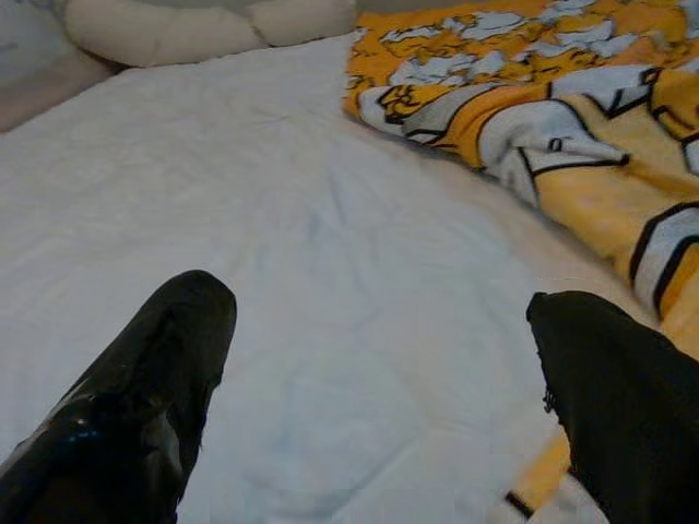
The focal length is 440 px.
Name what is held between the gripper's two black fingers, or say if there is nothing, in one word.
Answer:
Nothing
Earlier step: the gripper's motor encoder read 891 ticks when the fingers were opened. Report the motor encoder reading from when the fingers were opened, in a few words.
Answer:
891 ticks
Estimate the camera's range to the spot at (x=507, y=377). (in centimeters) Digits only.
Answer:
28.1
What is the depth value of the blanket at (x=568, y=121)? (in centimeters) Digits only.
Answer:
37.8
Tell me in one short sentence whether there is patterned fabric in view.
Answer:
Yes, there is patterned fabric on the right side.
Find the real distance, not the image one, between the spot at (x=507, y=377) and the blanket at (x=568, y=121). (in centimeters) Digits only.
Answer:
23.2
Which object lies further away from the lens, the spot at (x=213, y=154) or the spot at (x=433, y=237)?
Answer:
spot at (x=213, y=154)
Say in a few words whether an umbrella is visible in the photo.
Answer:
No, no umbrella visible.
